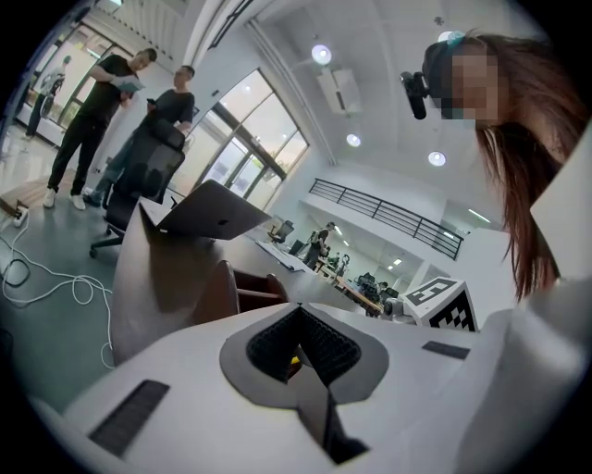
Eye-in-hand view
i need the depth for the point at column 176, row 235
Answer: 0.32 m
How far off is the point at column 265, row 200 from whoever took this picture?
Answer: 4.83 m
How far apart are the point at column 313, row 148 and the point at column 333, row 167 in real space, point to point?
Answer: 1.29 m
Out of the point at column 333, row 167 and the point at column 333, row 123, which one is the farther away?
Answer: The point at column 333, row 167
The point at column 314, row 108 is it farther from camera than the point at column 313, row 148? Answer yes or no.
Answer: No
How long would a straight line from the point at column 333, row 123 to the point at column 176, row 235 be?
Answer: 6.18 m
Estimate the real-world distance between the point at column 385, row 195 and the point at column 314, row 108.
Answer: 3.84 m
What's the distance to the point at column 385, row 195 from the camera position?
Answer: 4.27 m
